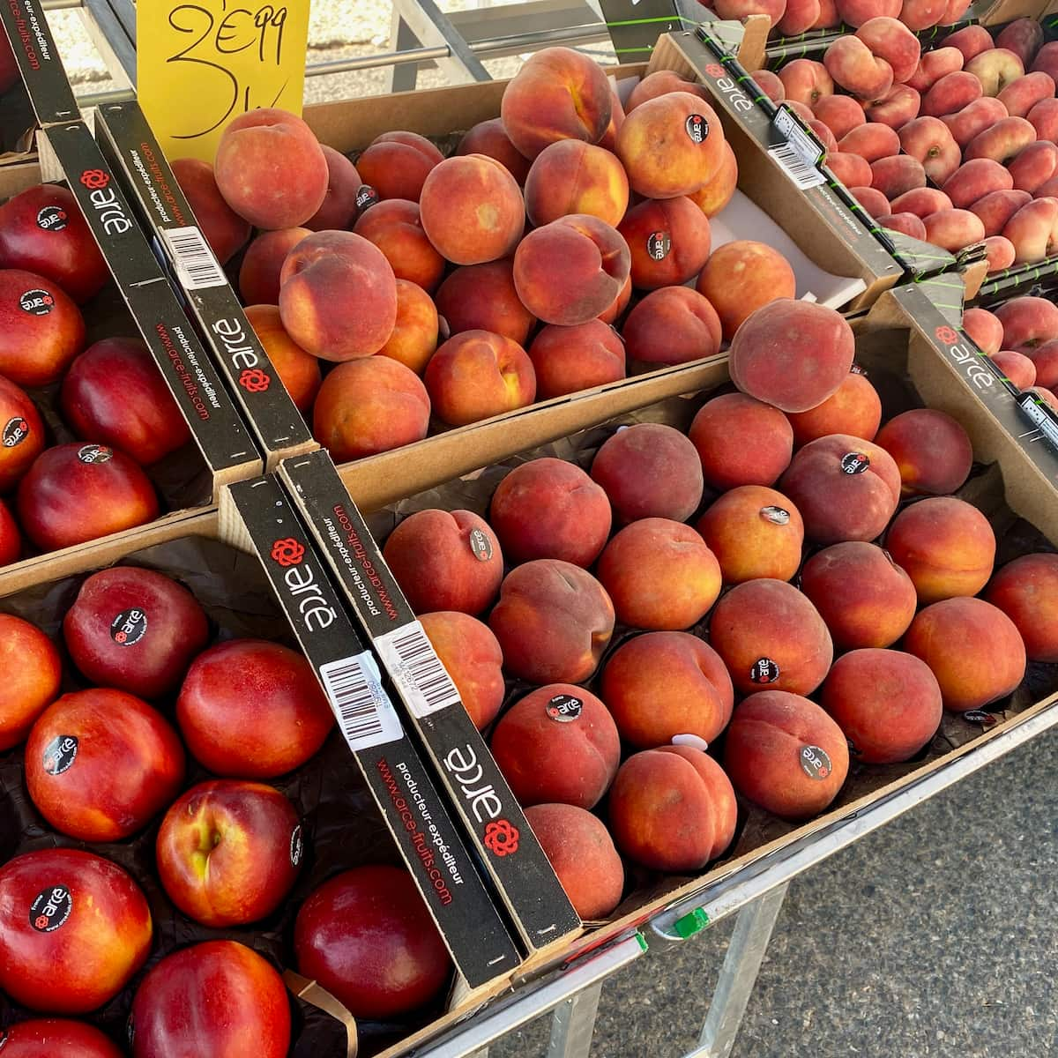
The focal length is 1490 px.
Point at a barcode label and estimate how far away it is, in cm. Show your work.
Location: (417, 670)
Edges: (392, 630), (440, 709)
Apparent span = √((440 − 392)² + (709 − 630)²) = 92 px
Actual span ≈ 4.6 cm
Depth = focal length × actual span / apparent span = 1490 × 4.6 / 92 = 74.5 cm
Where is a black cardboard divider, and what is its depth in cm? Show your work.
Location: (372, 730)
Edges: (249, 480), (499, 975)
Apparent span = √((499 − 249)² + (975 − 480)²) = 555 px
Actual span ≈ 27.3 cm
Depth = focal length × actual span / apparent span = 1490 × 27.3 / 555 = 73.3 cm
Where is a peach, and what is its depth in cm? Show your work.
Location: (338, 296)
Edges: (317, 232), (356, 356)
Apparent span = √((356 − 317)² + (356 − 232)²) = 130 px
Actual span ≈ 7.8 cm
Depth = focal length × actual span / apparent span = 1490 × 7.8 / 130 = 89.4 cm
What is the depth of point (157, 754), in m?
0.76
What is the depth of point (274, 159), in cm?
92.7
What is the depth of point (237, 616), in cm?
83.9
